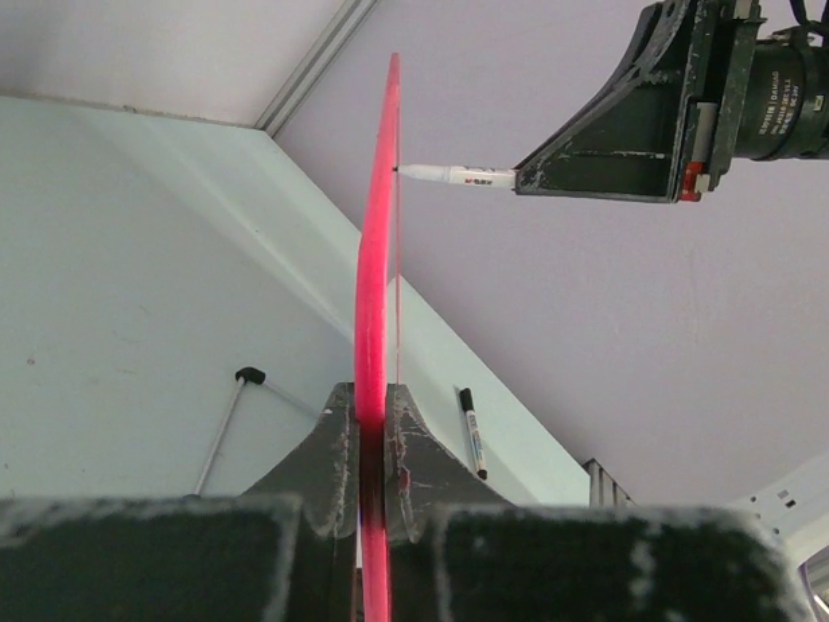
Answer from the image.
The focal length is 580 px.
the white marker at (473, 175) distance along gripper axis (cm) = 19.3
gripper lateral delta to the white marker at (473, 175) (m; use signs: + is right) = +0.052
